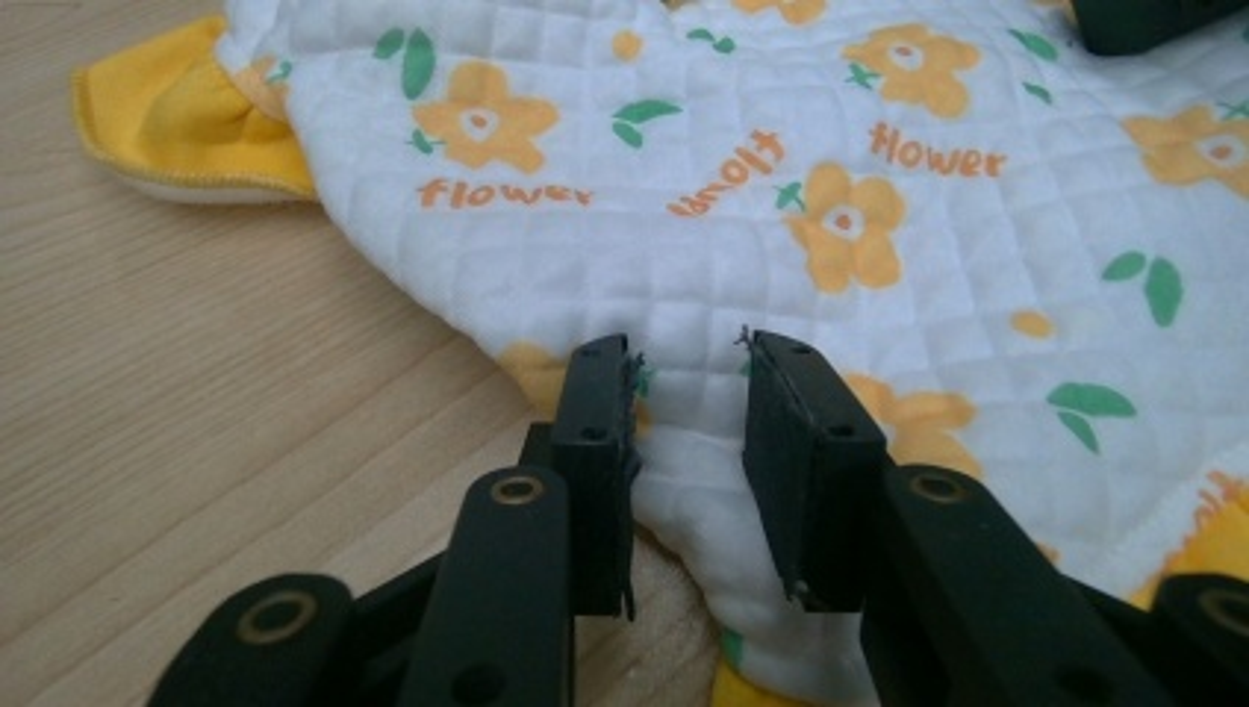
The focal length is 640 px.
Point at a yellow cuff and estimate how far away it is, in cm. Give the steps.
Pixel: (175, 128)
Edge pixels: (113, 167), (266, 106)
Size in pixels = sqrt((266 - 113)^2 + (167 - 106)^2) = 165 px
True size ≈ 3.1 cm
Depth = focal length * true size / size in pixels = 640 * 3.1 / 165 = 12.0 cm
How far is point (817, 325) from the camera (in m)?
0.102
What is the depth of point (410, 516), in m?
0.108
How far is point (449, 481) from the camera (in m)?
0.111
